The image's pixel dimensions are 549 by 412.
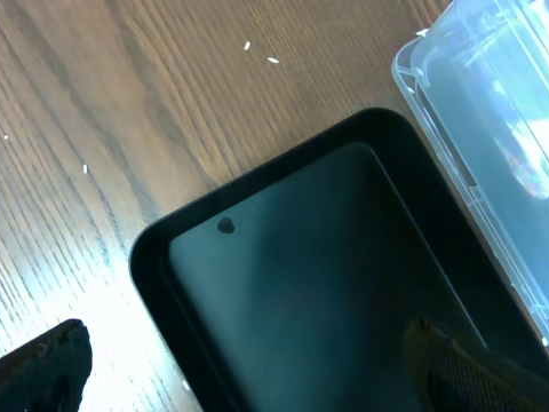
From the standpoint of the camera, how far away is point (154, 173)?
0.250 metres

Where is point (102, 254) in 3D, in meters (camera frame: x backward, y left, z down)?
(-0.240, 0.116, 0.033)

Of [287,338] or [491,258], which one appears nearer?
[287,338]

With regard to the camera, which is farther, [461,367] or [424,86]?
[424,86]

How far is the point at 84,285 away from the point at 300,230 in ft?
0.491

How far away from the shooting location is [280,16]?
27.4 cm

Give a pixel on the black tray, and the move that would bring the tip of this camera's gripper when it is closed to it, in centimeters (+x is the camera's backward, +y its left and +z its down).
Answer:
(311, 287), offset (-16.0, -3.3, 2.2)

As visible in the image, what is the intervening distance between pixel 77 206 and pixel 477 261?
264 millimetres

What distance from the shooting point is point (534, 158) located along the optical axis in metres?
0.285

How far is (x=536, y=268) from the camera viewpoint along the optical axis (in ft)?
0.909

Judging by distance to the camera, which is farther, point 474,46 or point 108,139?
point 474,46

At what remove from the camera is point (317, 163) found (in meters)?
0.263

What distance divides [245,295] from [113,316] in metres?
0.088

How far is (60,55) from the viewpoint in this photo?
249 millimetres

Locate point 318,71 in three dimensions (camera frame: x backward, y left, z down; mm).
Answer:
(-274, -31, -98)

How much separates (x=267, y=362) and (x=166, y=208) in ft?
0.403

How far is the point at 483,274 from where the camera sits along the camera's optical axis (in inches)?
9.69

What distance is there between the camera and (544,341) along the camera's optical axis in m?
0.273
